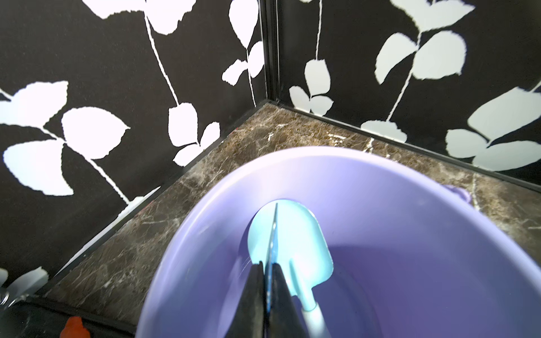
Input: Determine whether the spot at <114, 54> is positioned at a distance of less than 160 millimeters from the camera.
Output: no
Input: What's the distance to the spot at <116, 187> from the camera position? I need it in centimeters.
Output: Roughly 34.5 centimeters.
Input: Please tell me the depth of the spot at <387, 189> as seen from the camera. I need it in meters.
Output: Depth: 0.156 meters.
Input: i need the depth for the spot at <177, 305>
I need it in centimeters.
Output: 11.4 centimeters from the camera.
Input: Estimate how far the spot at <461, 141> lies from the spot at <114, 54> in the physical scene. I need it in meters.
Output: About 0.655 meters.
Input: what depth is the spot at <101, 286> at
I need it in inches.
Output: Estimated at 10.9 inches.
